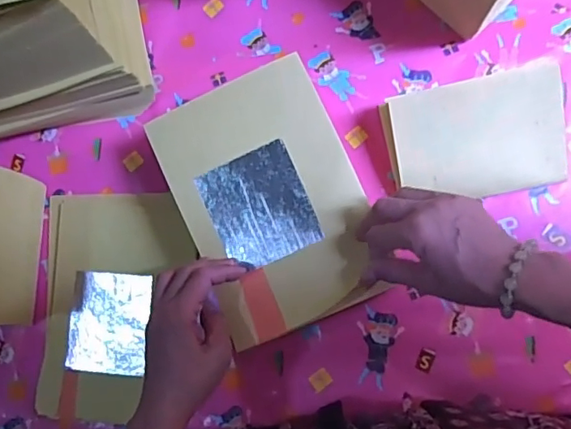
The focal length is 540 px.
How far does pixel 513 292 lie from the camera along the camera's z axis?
0.378 meters

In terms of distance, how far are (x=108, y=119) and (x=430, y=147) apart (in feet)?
1.175

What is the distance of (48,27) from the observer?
426 mm

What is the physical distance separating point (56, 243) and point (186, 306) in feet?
0.819

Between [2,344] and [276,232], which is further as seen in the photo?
[2,344]

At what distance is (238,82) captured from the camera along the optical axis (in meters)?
0.491

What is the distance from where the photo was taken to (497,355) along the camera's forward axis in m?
0.554

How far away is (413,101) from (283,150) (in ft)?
0.469

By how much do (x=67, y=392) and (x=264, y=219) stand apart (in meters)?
0.299

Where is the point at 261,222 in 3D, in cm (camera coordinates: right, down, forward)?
(-2.2, 0.7, 49.7)

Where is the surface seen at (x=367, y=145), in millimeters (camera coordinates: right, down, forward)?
(87, -73, 585)

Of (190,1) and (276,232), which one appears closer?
(276,232)

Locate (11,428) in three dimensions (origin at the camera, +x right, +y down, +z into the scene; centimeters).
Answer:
(-30.4, 23.8, 58.1)

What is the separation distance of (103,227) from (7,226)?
0.099 metres

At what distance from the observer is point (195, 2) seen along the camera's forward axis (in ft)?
2.015

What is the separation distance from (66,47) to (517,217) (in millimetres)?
466

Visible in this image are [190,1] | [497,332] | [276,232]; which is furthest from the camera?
[190,1]

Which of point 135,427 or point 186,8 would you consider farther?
point 186,8

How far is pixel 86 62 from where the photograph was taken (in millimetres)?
490

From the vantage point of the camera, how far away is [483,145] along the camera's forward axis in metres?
0.554

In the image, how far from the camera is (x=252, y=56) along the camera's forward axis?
0.606 metres

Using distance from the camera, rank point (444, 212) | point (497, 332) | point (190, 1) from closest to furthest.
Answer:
point (444, 212)
point (497, 332)
point (190, 1)

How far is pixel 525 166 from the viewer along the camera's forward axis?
0.554 metres
